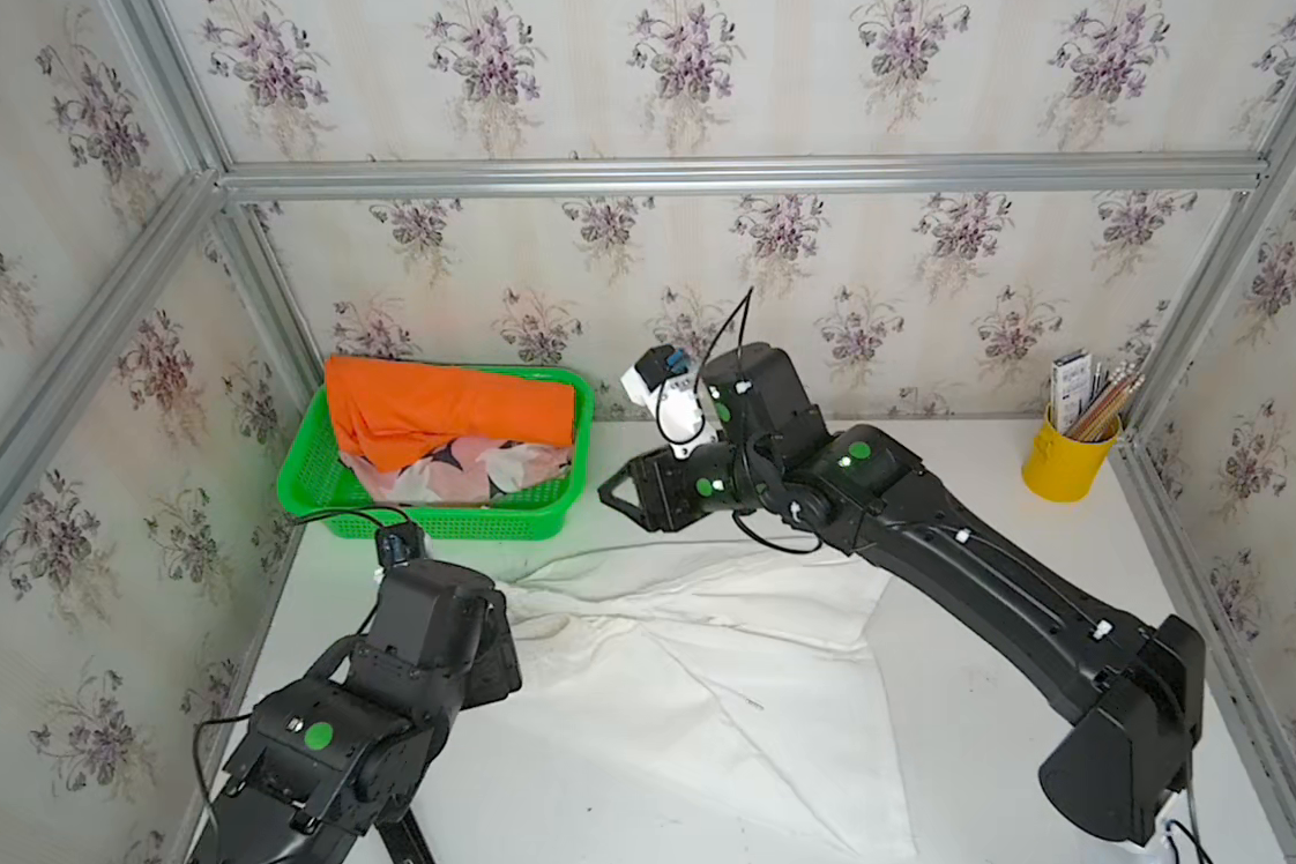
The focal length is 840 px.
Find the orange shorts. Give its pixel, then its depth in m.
(386, 414), 1.100 m
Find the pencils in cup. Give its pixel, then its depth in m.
(1088, 397), 1.088 m
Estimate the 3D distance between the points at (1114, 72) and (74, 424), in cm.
108.1
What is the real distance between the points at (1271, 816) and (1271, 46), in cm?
80.7
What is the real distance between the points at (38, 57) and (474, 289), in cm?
48.6
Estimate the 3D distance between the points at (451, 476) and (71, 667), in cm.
45.5
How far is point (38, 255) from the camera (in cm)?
73.5
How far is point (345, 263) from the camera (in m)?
1.079
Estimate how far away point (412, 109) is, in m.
0.935
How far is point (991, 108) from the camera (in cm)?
93.9
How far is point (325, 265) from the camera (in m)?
1.080
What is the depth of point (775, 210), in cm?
104.7
